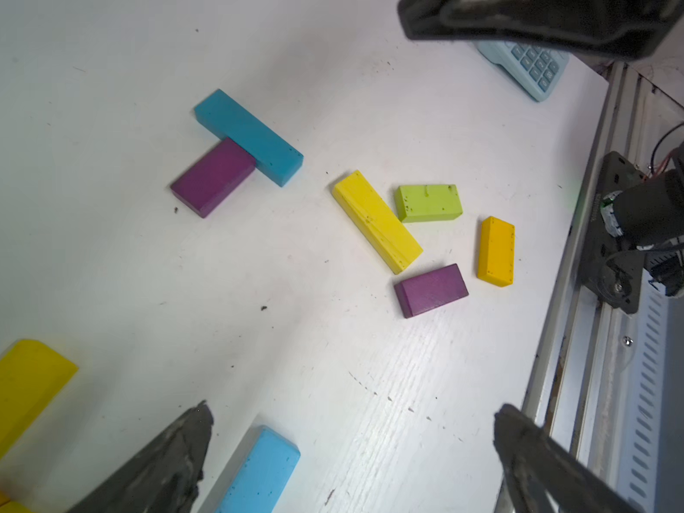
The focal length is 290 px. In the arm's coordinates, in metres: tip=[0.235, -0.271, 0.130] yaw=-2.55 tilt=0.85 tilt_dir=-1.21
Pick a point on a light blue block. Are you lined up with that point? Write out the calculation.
Light blue block: at (225, 117)
Where the gripper would land if it went straight down: (307, 392)
Error right in the image ~ -0.080 m
Error up in the image ~ 0.196 m
Image right, in the arm's axes = (cos(yaw), sin(yaw)) = (cos(-2.55), sin(-2.55)) = (-0.830, -0.558)
Image up, in the arm's axes = (-sin(yaw), cos(yaw)) = (0.558, -0.830)
Move = error right * image right + error up * image up = -0.080 * (-0.830, -0.558) + 0.196 * (0.558, -0.830) = (0.176, -0.118) m
New position = tip + move = (0.235, -0.271) + (0.176, -0.118) = (0.411, -0.389) m
Distance to move = sqrt(0.176**2 + (-0.118)**2) = 0.212 m
Lined up (within 0.02 m)? 0.212 >= 0.02, so no
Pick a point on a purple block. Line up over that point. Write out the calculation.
Purple block: at (225, 166)
Where the gripper would land if it went straight down: (307, 392)
Error right in the image ~ -0.075 m
Error up in the image ~ 0.154 m
Image right, in the arm's axes = (cos(yaw), sin(yaw)) = (cos(-2.55), sin(-2.55)) = (-0.830, -0.558)
Image up, in the arm's axes = (-sin(yaw), cos(yaw)) = (0.558, -0.830)
Move = error right * image right + error up * image up = -0.075 * (-0.830, -0.558) + 0.154 * (0.558, -0.830) = (0.148, -0.086) m
New position = tip + move = (0.235, -0.271) + (0.148, -0.086) = (0.383, -0.357) m
Distance to move = sqrt(0.148**2 + (-0.086)**2) = 0.171 m
Lined up already (within 0.02 m)? 0.171 >= 0.02, so no
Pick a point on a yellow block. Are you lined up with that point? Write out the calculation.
Yellow block: at (369, 211)
Where the gripper would land if it went straight down: (307, 392)
Error right in the image ~ 0.044 m
Error up in the image ~ 0.133 m
Image right, in the arm's axes = (cos(yaw), sin(yaw)) = (cos(-2.55), sin(-2.55)) = (-0.830, -0.558)
Image up, in the arm's axes = (-sin(yaw), cos(yaw)) = (0.558, -0.830)
Move = error right * image right + error up * image up = 0.044 * (-0.830, -0.558) + 0.133 * (0.558, -0.830) = (0.038, -0.135) m
New position = tip + move = (0.235, -0.271) + (0.038, -0.135) = (0.273, -0.406) m
Distance to move = sqrt(0.038**2 + (-0.135)**2) = 0.140 m
Lined up (within 0.02 m)? 0.140 >= 0.02, so no
